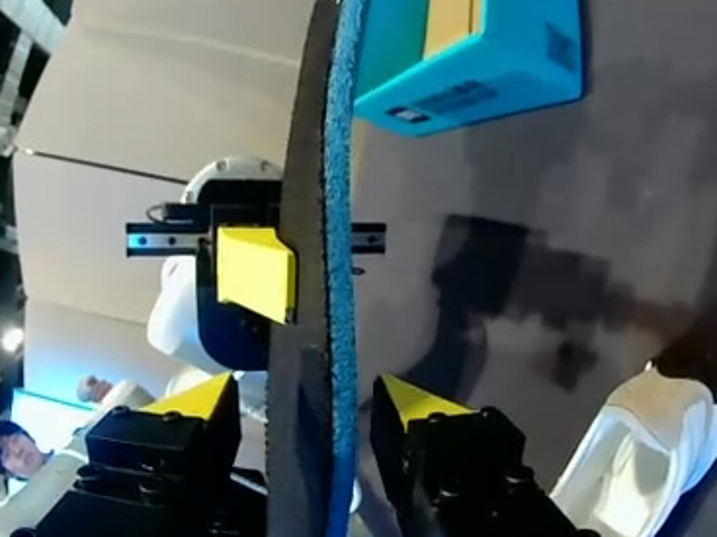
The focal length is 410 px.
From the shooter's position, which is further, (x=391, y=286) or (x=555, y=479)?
(x=391, y=286)

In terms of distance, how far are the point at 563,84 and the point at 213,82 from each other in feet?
4.997

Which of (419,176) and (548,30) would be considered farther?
(419,176)

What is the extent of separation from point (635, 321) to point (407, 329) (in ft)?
1.208

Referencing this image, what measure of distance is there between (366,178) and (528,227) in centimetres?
47.4

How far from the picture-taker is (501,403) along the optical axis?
411 millimetres

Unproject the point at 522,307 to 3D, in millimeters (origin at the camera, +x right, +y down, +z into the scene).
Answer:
(174, 44, 412)

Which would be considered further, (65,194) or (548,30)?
(65,194)

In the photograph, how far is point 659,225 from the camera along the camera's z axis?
27.1 centimetres

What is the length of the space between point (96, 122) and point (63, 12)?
5.070 m

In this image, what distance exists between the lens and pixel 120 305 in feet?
5.452

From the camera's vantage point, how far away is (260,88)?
1.587m

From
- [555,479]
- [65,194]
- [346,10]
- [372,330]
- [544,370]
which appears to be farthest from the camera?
[65,194]

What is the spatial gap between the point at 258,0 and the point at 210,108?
20.95 inches

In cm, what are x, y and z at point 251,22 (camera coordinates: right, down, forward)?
(-43.8, -104.8, 148.5)

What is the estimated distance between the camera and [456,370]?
19.39 inches

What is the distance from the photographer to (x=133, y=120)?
134.9 centimetres

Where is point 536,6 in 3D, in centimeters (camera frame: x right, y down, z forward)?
(18.1, -24.3, 31.1)

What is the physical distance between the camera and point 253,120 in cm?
156.7

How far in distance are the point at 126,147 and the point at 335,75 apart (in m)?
1.592

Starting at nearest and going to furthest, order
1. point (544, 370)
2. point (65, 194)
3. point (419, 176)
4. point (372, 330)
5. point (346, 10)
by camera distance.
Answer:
point (346, 10) < point (544, 370) < point (419, 176) < point (372, 330) < point (65, 194)

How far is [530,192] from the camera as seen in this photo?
0.419m

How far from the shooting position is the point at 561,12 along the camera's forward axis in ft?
1.071
